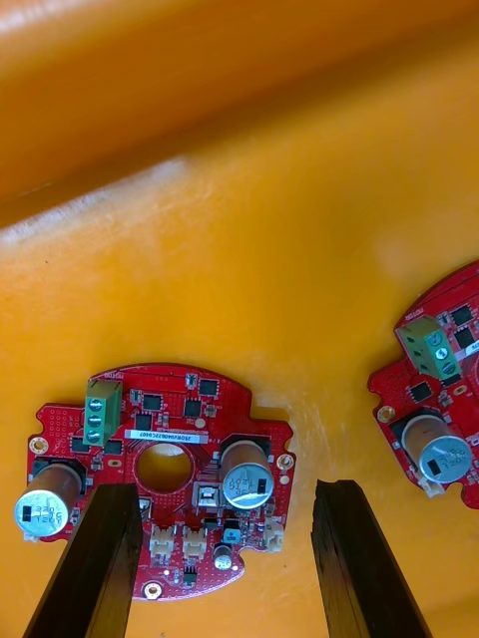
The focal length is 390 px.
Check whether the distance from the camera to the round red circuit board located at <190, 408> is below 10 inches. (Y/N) Y
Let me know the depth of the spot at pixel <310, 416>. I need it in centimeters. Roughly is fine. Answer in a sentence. The range from the camera to the spot at pixel <310, 416> is 14 centimeters.
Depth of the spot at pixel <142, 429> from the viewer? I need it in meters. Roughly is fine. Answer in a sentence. The spot at pixel <142, 429> is at a depth of 0.13 meters.
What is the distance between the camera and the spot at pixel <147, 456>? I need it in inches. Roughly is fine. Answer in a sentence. The depth of the spot at pixel <147, 456> is 5 inches.
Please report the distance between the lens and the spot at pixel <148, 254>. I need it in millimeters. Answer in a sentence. The spot at pixel <148, 254> has a depth from the camera of 119 millimeters.
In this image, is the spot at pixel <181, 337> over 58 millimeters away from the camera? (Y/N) Y
